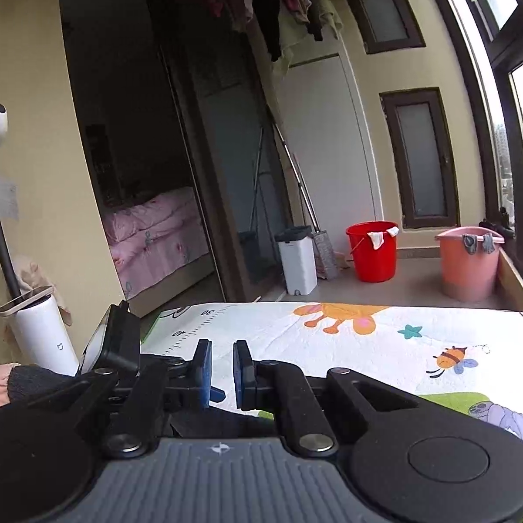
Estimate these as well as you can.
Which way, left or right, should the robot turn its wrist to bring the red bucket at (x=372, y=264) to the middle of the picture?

right

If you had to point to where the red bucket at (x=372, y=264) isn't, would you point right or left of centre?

left

